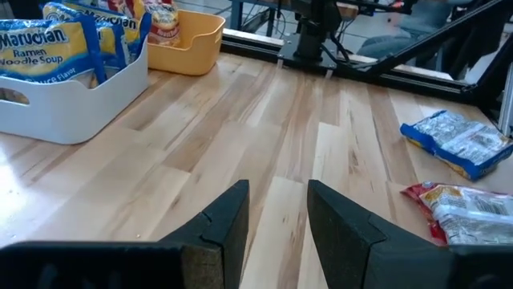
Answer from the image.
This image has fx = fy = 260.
If this image were projected onto a see-through screen, is the blue-and-yellow noodle packet at 467,144 on the left or right for viewers on the projector's side?
right
Would the right arm have the shorter reach to the red-edged plastic noodle packet at 467,213, if arms stood at the photo's left and right edges?
yes
